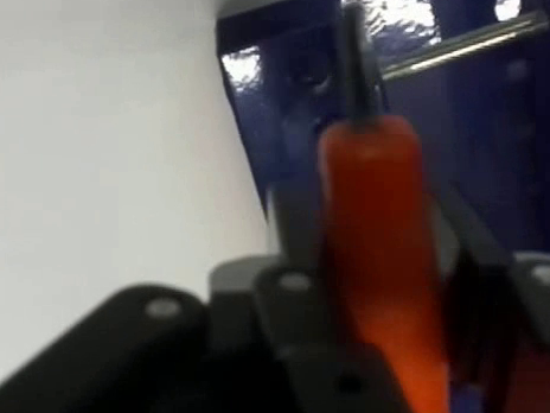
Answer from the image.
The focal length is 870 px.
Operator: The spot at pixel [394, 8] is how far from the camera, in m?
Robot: 0.236 m
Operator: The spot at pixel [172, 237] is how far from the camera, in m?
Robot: 0.281 m
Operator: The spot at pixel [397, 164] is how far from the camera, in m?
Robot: 0.141 m
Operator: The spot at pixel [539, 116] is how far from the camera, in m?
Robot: 0.252 m
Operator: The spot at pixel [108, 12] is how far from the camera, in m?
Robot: 0.252 m
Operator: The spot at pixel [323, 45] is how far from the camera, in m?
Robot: 0.229 m
